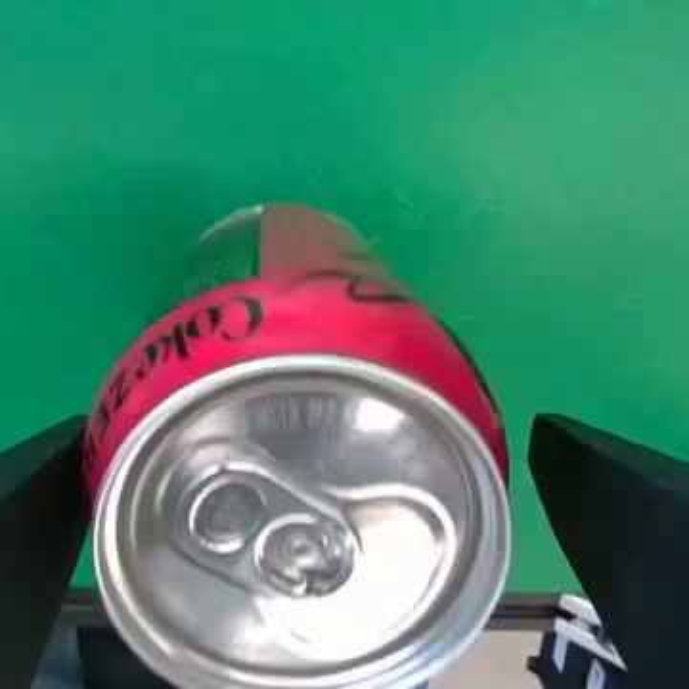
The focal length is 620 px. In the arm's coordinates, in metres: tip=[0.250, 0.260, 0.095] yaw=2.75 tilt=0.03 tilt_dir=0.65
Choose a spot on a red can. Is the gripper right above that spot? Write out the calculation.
Red can: at (295, 500)
Spot straight below the gripper: (333, 452)
Offset right in the image ≈ -0.007 m
Offset up in the image ≈ 0.010 m (measured in the arm's xy plane; from this camera angle, the point appears below the landing spot)
Image right, in the arm's axes = (cos(yaw), sin(yaw)) = (cos(2.75), sin(2.75)) = (-0.924, 0.382)
Image up, in the arm's axes = (-sin(yaw), cos(yaw)) = (-0.382, -0.924)
Move = offset right · image right + offset up · image up = -0.007 · (-0.924, 0.382) + 0.010 · (-0.382, -0.924) = (0.003, -0.012) m
Target = tip + move = (0.250, 0.260) + (0.003, -0.012) = (0.253, 0.248) m
Distance to move = √(0.003² + (-0.012)²) = 0.012 m
Lined up (within 0.02 m)? 0.012 < 0.02, so yes
